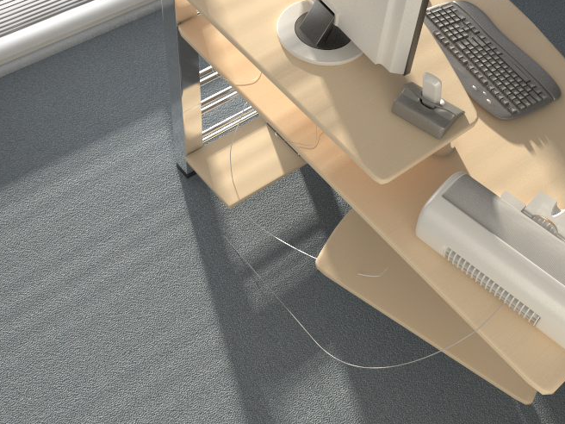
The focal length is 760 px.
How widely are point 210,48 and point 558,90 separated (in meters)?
0.99

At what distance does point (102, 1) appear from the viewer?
127 inches

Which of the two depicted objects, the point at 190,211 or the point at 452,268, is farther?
the point at 190,211

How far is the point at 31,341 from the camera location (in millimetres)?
2401

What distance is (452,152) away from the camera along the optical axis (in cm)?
197

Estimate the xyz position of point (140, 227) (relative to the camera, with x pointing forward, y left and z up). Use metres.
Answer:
(2.66, 0.48, -0.05)

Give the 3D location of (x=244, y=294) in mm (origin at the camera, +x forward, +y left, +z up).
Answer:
(2530, 124, -269)

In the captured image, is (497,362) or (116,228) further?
(116,228)

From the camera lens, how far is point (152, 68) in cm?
309

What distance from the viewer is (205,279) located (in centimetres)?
255

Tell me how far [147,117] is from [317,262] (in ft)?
3.40

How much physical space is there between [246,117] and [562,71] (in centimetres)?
115

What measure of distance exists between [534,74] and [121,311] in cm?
146

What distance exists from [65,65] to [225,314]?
1280 mm

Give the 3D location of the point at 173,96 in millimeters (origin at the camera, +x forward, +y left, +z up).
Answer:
(2485, 351, 372)

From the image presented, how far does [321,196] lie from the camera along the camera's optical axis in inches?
109

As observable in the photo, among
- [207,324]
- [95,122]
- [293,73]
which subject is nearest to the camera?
[293,73]

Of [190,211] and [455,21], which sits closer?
[455,21]

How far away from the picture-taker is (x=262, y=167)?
2.66 m

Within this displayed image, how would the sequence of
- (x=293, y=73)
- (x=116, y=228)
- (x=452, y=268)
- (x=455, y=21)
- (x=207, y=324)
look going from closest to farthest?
(x=452, y=268), (x=293, y=73), (x=455, y=21), (x=207, y=324), (x=116, y=228)

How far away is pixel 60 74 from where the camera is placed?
3.04 meters

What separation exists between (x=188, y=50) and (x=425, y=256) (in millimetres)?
995

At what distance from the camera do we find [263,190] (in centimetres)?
278
